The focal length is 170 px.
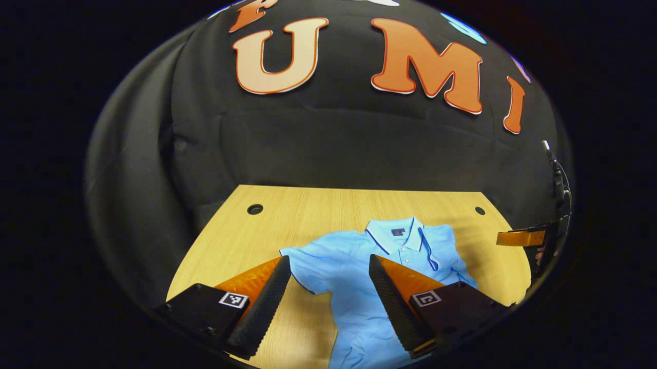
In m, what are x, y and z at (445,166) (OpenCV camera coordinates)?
(0.439, -0.092, 0.493)

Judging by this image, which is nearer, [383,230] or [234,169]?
[383,230]

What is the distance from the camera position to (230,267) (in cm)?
30.2

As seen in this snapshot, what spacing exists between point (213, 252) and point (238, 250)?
80mm

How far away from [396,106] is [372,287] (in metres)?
0.508

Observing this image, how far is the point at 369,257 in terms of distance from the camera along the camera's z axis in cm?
34.2

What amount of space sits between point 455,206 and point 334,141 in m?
0.517

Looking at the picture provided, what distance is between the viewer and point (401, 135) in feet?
1.424

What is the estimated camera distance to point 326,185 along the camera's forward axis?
1.945ft

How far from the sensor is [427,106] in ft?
1.162

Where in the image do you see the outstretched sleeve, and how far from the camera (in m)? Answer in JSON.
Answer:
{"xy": [303, 261], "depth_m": 0.338}

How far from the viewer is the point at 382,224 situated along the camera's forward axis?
0.429 metres

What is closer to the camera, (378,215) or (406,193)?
(378,215)

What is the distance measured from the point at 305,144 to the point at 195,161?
448 millimetres

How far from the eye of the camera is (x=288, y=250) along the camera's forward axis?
1.186ft

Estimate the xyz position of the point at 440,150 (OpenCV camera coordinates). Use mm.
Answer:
(387, -149, 454)

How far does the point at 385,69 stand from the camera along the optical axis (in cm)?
29.8

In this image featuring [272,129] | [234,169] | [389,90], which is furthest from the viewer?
[234,169]
